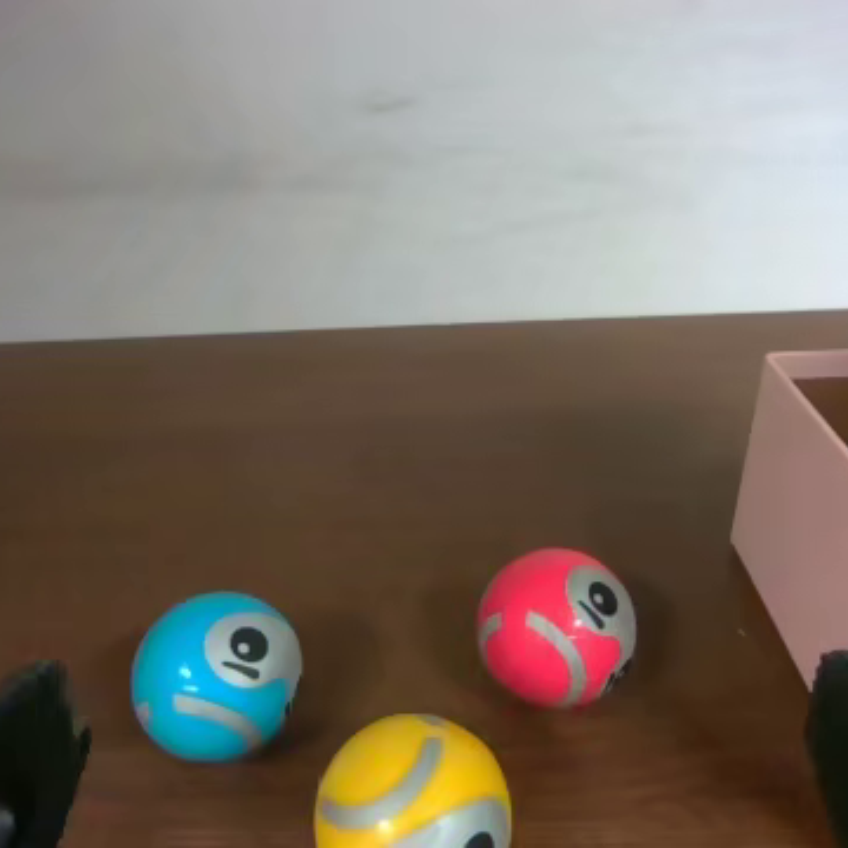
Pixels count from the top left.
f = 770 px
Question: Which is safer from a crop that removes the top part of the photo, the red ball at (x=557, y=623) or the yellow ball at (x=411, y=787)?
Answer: the yellow ball

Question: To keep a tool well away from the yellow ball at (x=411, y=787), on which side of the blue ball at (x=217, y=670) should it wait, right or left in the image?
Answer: left

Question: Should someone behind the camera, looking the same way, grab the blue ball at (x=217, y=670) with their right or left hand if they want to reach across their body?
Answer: right

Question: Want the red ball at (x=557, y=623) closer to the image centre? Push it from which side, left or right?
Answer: right

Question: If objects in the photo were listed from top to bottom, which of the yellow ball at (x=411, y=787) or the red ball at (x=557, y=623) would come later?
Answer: the yellow ball

